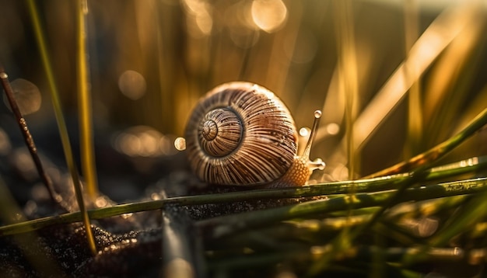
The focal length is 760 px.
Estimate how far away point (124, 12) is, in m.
0.24
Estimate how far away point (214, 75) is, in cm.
23.2
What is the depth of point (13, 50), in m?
0.24
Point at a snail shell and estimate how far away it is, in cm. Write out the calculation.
Position in the image: (244, 139)
Edges: (193, 112), (310, 172)
Size in pixels = √((310 − 193)² + (172 − 112)²) = 131 px
Actual size ≈ 2.8 cm
Depth = focal length × actual size / size in pixels = 760 × 2.8 / 131 = 16.2 cm
